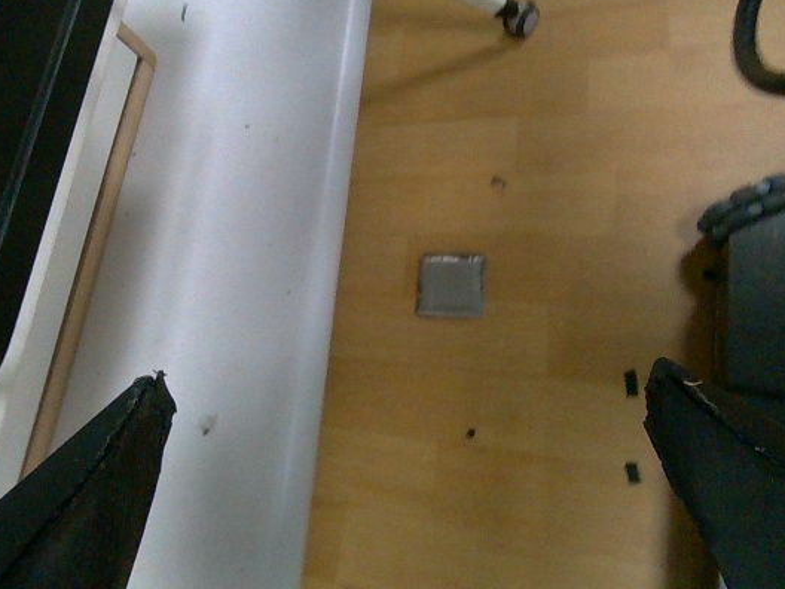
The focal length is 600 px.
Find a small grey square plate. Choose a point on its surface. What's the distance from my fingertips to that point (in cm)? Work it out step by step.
Where the fingertips would meet: pixel (387, 365), depth ≈ 10.2 cm
Small grey square plate: pixel (452, 277), depth ≈ 105.9 cm
Forward = object depth - fingertip depth = 105.9 - 10.2 = 95.7 cm
Right of the fingertips ≈ 20.0 cm
Down from the fingertips ≈ 4.4 cm
Straight-line distance = sqrt(forward^2 + right^2 + down^2) = sqrt(95.7^2 + 20.0^2 + 4.4^2) = 97.9 cm
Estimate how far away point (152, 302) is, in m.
0.345
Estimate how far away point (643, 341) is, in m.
0.923
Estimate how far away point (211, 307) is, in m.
0.329
